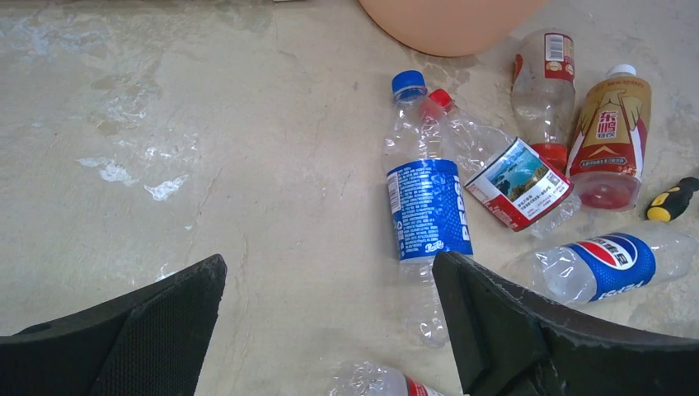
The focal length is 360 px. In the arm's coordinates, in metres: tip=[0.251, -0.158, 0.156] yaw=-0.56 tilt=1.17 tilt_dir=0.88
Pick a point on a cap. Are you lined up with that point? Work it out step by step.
Cap: pixel (409, 78)
Where the gripper would land, going straight down: (289, 284)
Offset right in the image ≈ 0.091 m
Offset up in the image ≈ 0.177 m
Image right, in the arm's axes = (cos(yaw), sin(yaw)) = (cos(-0.56), sin(-0.56)) = (0.847, -0.531)
Image up, in the arm's axes = (-sin(yaw), cos(yaw)) = (0.531, 0.847)
Move = offset right · image right + offset up · image up = 0.091 · (0.847, -0.531) + 0.177 · (0.531, 0.847) = (0.171, 0.102) m
Target = tip + move = (0.251, -0.158) + (0.171, 0.102) = (0.422, -0.056) m
Length of the move = √(0.171² + 0.102²) = 0.199 m
Lined up (within 0.02 m)? 0.199 ≥ 0.02, so no
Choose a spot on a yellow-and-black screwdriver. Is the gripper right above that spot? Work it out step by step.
Yellow-and-black screwdriver: pixel (668, 205)
Where the gripper would land, going straight down: (289, 284)
Offset right in the image ≈ 0.424 m
Offset up in the image ≈ 0.094 m
Image right, in the arm's axes = (cos(yaw), sin(yaw)) = (cos(-0.56), sin(-0.56)) = (0.847, -0.531)
Image up, in the arm's axes = (-sin(yaw), cos(yaw)) = (0.531, 0.847)
Move = offset right · image right + offset up · image up = 0.424 · (0.847, -0.531) + 0.094 · (0.531, 0.847) = (0.409, -0.146) m
Target = tip + move = (0.251, -0.158) + (0.409, -0.146) = (0.660, -0.304) m
Length of the move = √(0.409² + (-0.146)²) = 0.434 m
Lined up (within 0.02 m)? 0.434 ≥ 0.02, so no
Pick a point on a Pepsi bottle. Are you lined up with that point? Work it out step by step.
Pepsi bottle: pixel (579, 272)
Where the gripper would land, going straight down: (289, 284)
Offset right in the image ≈ 0.240 m
Offset up in the image ≈ 0.011 m
Image right, in the arm's axes = (cos(yaw), sin(yaw)) = (cos(-0.56), sin(-0.56)) = (0.847, -0.531)
Image up, in the arm's axes = (-sin(yaw), cos(yaw)) = (0.531, 0.847)
Move = offset right · image right + offset up · image up = 0.240 · (0.847, -0.531) + 0.011 · (0.531, 0.847) = (0.209, -0.118) m
Target = tip + move = (0.251, -0.158) + (0.209, -0.118) = (0.460, -0.276) m
Length of the move = √(0.209² + (-0.118)²) = 0.240 m
Lined up (within 0.02 m)? 0.240 ≥ 0.02, so no
